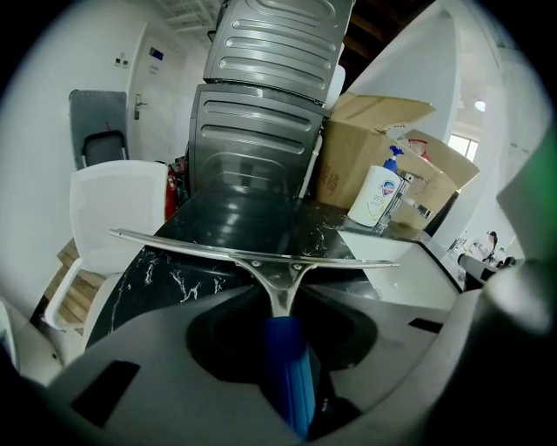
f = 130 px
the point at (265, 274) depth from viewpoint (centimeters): 11
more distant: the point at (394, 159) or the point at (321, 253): point at (394, 159)
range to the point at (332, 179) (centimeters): 51
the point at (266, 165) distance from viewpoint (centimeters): 53
